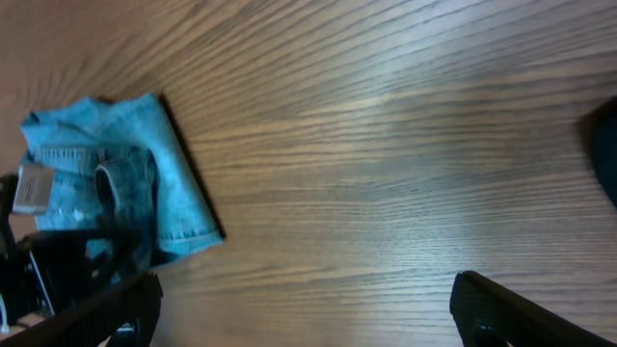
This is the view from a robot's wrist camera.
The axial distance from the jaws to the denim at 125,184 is twenty-one centimetres.
